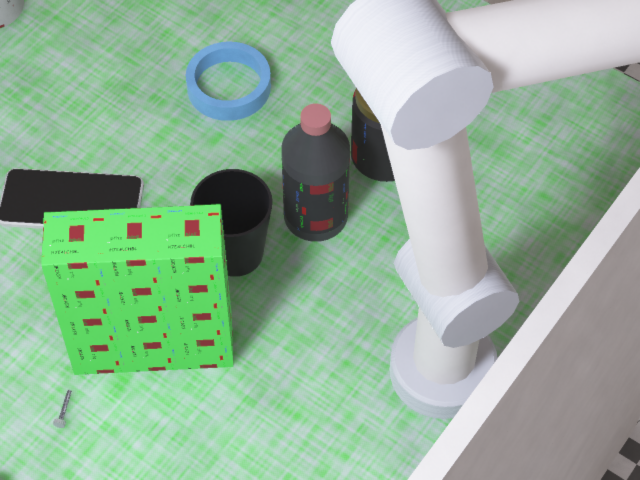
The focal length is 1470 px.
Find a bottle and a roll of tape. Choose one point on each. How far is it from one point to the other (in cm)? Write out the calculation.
Bottle: at (315, 176), depth ≈ 147.1 cm
Roll of tape: at (230, 106), depth ≈ 164.1 cm
Difference across the image ≈ 12.8 cm
Depth difference = 164.1 - 147.1 = 17.0 cm
Straight-line distance = √(difference across the image² + depth difference²) = √(12.8² + 17.0²) = 21.3 cm
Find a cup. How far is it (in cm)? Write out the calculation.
Pixel: (238, 215)
Edge pixels: (216, 172), (262, 257)
Size in the image = √((262 - 216)² + (257 - 172)²) = 97 px
Physical size ≈ 10.4 cm
Depth = focal length · physical size / size in the image = 1470 · 10.4 / 97 = 157.6 cm
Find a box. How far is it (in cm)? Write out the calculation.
Pixel: (140, 288)
Edge pixels: (50, 294), (228, 285)
Size in the image = √((228 - 50)² + (294 - 285)²) = 178 px
Physical size ≈ 16.3 cm
Depth = focal length · physical size / size in the image = 1470 · 16.3 / 178 = 134.6 cm
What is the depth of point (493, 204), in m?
1.599
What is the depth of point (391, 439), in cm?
144.8
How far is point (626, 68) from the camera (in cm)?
268.3
